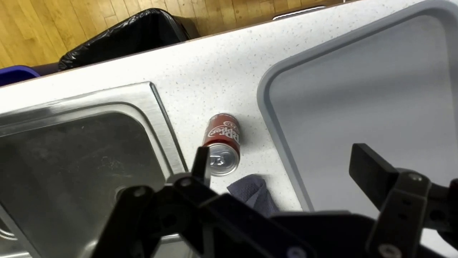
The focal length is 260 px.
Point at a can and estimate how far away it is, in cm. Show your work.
Pixel: (222, 139)
Edge pixels: (202, 144), (239, 144)
Size in the image = 239 - 202 = 37 px
Actual size: about 5.2 cm
Depth = focal length * actual size / size in the image = 260 * 5.2 / 37 = 36.5 cm
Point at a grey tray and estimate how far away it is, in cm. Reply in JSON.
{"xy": [365, 90], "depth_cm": 40.9}
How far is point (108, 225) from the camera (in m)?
0.09
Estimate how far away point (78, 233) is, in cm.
71.8
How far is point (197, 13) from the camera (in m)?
1.21
